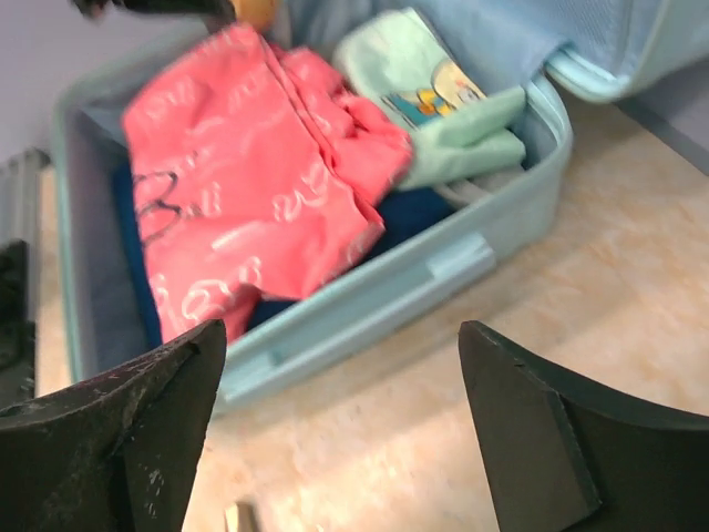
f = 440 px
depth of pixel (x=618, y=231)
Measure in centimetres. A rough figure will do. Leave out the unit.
38
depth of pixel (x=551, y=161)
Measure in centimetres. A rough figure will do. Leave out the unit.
29
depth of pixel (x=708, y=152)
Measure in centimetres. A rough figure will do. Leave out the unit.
39
